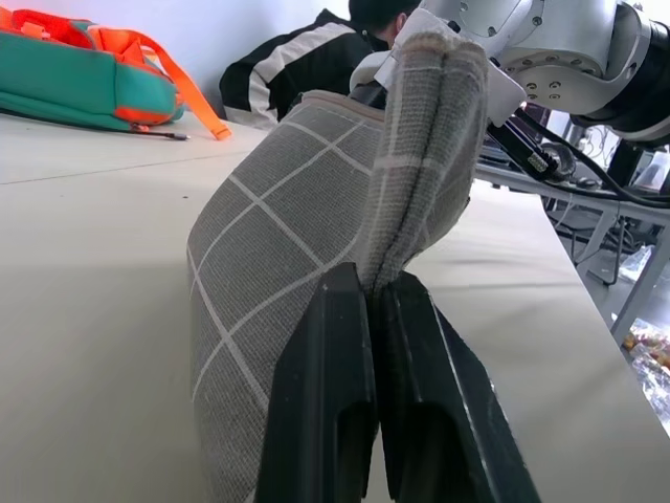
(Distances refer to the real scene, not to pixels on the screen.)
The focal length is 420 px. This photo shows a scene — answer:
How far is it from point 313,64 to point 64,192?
32.79 inches

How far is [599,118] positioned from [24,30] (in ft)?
2.046

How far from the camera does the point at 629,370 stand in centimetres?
23.6

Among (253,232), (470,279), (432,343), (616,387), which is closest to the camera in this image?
(432,343)

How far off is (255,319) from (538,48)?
0.652ft

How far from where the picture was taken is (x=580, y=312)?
0.982 ft

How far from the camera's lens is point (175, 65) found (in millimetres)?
567

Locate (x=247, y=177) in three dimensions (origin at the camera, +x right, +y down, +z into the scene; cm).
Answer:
(-3.4, -3.1, 16.8)

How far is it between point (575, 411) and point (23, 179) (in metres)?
0.392

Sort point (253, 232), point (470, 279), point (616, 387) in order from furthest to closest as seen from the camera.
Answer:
point (470, 279) → point (616, 387) → point (253, 232)

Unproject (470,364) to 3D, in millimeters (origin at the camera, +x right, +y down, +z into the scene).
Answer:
(22, 17, 65)

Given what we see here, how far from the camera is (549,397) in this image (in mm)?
197

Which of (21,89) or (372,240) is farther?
(21,89)

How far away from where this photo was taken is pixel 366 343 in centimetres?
6.5

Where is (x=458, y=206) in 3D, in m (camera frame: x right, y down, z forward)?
(0.034, -0.013, 0.114)

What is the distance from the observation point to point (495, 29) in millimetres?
196

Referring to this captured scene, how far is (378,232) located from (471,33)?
0.163 meters

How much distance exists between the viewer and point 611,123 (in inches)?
10.42

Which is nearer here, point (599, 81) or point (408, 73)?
point (408, 73)

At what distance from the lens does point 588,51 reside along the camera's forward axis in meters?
0.215

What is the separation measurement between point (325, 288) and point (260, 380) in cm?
4.2

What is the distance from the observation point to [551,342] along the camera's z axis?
24.9cm

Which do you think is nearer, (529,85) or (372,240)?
(372,240)
